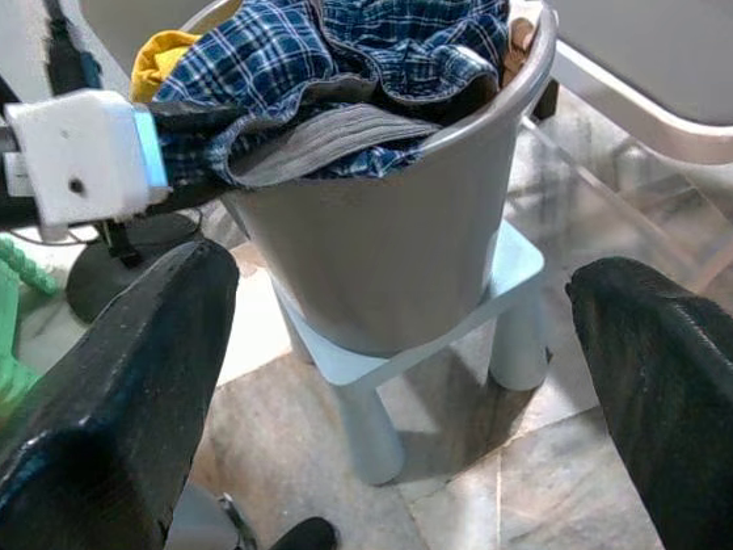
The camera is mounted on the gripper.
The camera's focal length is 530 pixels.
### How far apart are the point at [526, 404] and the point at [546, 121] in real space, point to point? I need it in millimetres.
Approximately 651 mm

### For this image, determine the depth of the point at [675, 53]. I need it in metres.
Approximately 0.609 m

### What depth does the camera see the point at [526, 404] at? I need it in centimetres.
Approximately 81.8 cm

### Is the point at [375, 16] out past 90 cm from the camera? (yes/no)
No

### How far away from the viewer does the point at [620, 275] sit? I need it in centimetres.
Approximately 9.0 cm

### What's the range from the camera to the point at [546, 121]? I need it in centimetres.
Approximately 116.1 cm

